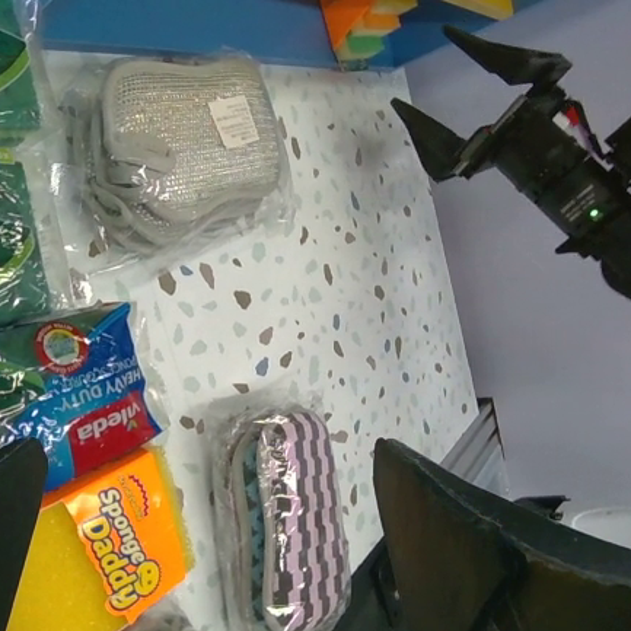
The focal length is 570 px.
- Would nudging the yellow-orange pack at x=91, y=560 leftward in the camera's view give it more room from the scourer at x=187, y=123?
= yes
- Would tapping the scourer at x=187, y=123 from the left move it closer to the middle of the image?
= yes
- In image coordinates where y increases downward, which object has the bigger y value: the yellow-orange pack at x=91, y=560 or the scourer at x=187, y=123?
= the yellow-orange pack
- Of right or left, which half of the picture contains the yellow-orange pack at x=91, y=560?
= left
